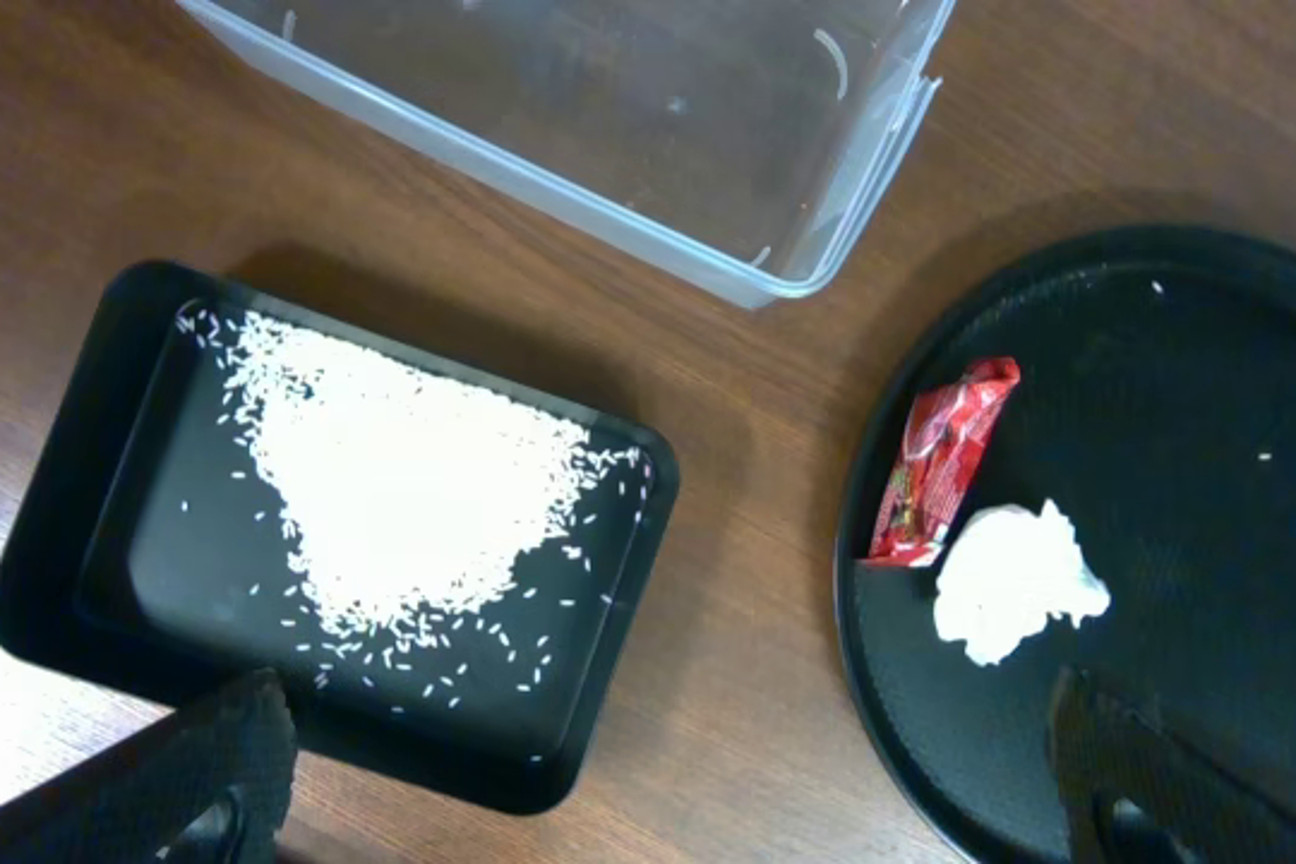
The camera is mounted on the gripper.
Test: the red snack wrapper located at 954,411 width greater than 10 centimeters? no
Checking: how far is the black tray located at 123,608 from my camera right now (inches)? ~14.6 inches
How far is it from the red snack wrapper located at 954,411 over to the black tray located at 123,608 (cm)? ~40.9 centimeters
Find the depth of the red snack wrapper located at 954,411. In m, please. ~0.369 meters
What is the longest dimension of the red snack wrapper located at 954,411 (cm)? ~10.9 centimeters
